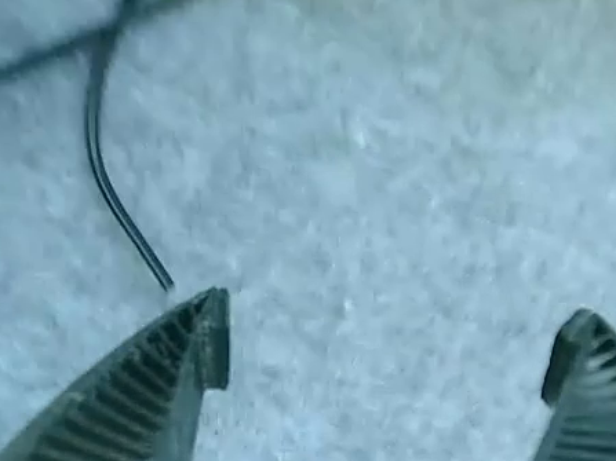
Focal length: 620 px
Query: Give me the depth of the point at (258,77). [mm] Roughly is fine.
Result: About 236 mm
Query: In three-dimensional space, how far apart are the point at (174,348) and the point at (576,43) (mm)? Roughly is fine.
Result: About 221 mm
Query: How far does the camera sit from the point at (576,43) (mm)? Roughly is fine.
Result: About 255 mm
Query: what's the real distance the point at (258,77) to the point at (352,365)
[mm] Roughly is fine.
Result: About 116 mm
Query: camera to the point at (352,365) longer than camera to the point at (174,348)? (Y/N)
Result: Y
